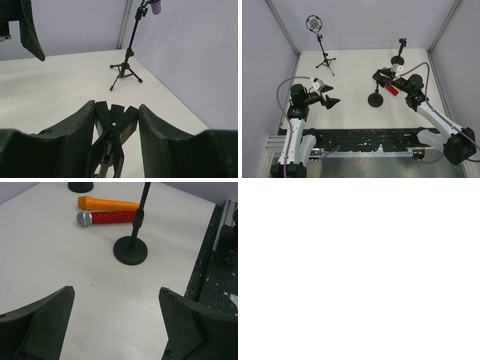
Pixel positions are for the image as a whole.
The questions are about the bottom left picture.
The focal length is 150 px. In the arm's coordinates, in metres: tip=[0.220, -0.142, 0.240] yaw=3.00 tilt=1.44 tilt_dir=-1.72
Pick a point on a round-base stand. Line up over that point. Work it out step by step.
Round-base stand: at (130, 250)
Where the gripper would land: (111, 331)
Gap right in the image ≈ 0.052 m
Gap up in the image ≈ 0.228 m
Image right, in the arm's axes = (cos(yaw), sin(yaw)) = (cos(3.00), sin(3.00)) = (-0.990, 0.141)
Image up, in the arm's axes = (-sin(yaw), cos(yaw)) = (-0.141, -0.990)
Move = gap right × image right + gap up × image up = 0.052 × (-0.990, 0.141) + 0.228 × (-0.141, -0.990) = (-0.084, -0.218) m
Target = tip + move = (0.220, -0.142) + (-0.084, -0.218) = (0.136, -0.360) m
Length of the move = √((-0.084)² + (-0.218)²) = 0.234 m
Lined up before moving (within 0.02 m)? 0.234 ≥ 0.02, so no
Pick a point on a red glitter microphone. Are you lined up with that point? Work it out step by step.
Red glitter microphone: at (106, 217)
Where the gripper would land: (111, 331)
Gap right in the image ≈ -0.027 m
Gap up in the image ≈ 0.357 m
Image right, in the arm's axes = (cos(yaw), sin(yaw)) = (cos(3.00), sin(3.00)) = (-0.990, 0.141)
Image up, in the arm's axes = (-sin(yaw), cos(yaw)) = (-0.141, -0.990)
Move = gap right × image right + gap up × image up = -0.027 × (-0.990, 0.141) + 0.357 × (-0.141, -0.990) = (-0.024, -0.357) m
Target = tip + move = (0.220, -0.142) + (-0.024, -0.357) = (0.196, -0.499) m
Length of the move = √((-0.024)² + (-0.357)²) = 0.358 m
Lined up (within 0.02 m)? 0.358 ≥ 0.02, so no
